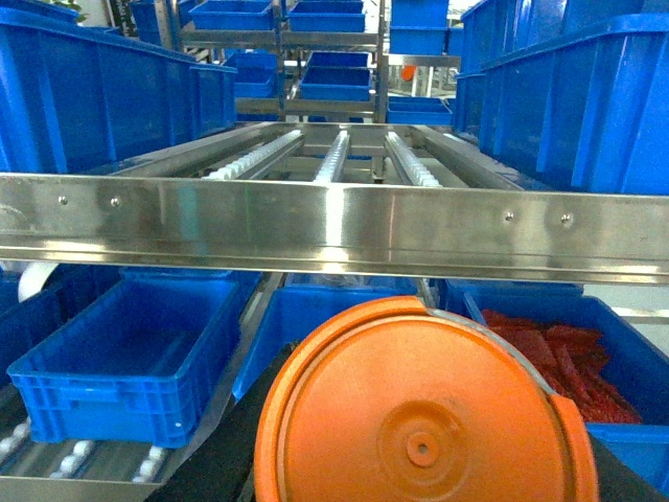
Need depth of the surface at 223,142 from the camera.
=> 32.6in
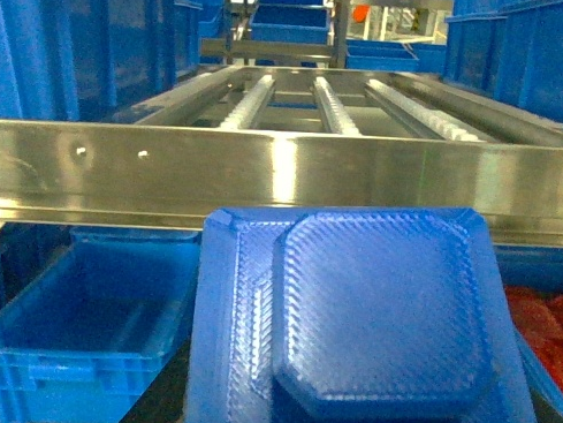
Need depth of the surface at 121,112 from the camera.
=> 19.1in
